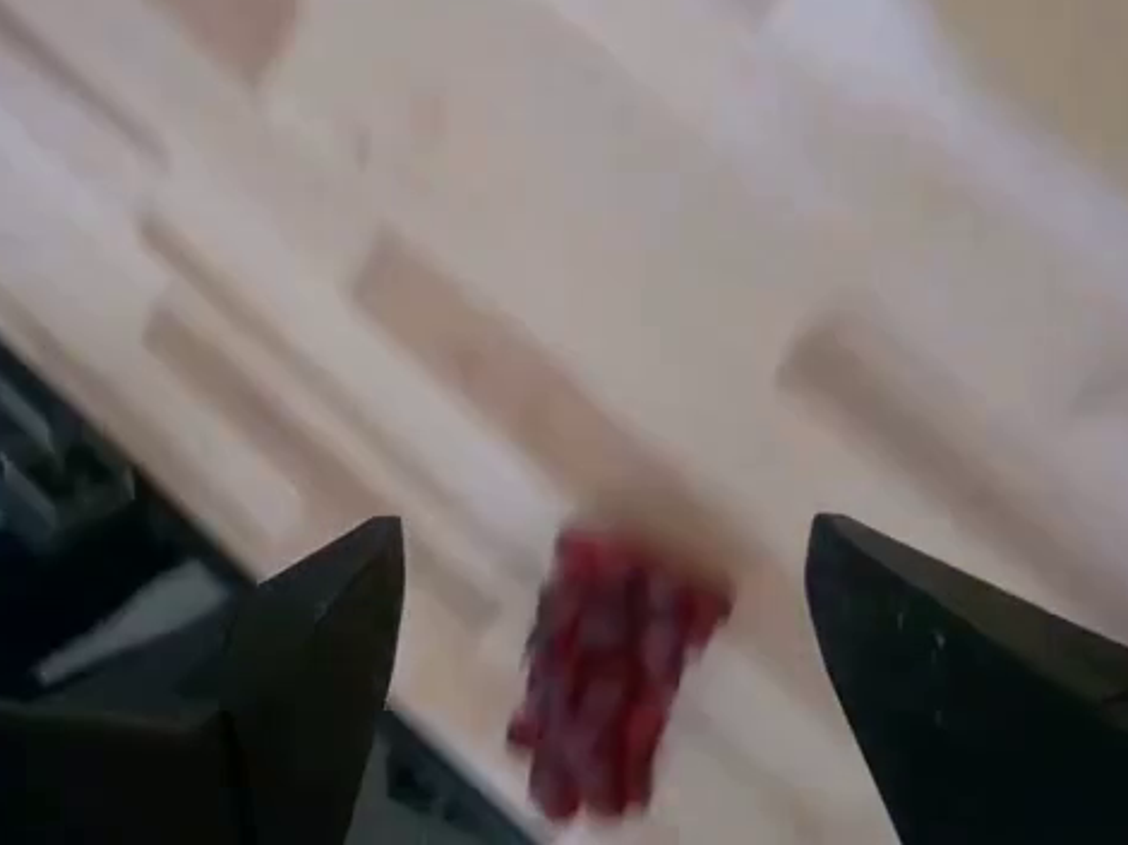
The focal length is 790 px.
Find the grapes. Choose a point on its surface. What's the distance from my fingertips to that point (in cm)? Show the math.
Where the fingertips would meet: at (612, 549), depth ≈ 10.9 cm
Grapes: at (603, 666), depth ≈ 28.8 cm
Ahead = object depth - fingertip depth = 28.8 - 10.9 = 17.9 cm
Right of the fingertips ≈ 1.4 cm
Down from the fingertips ≈ 7.4 cm
Straight-line distance = sqrt(ahead^2 + right^2 + down^2) = sqrt(17.9^2 + 1.4^2 + 7.4^2) = 19.4 cm
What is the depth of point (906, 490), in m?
0.275
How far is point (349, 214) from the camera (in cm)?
32.6
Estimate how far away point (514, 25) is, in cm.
28.5
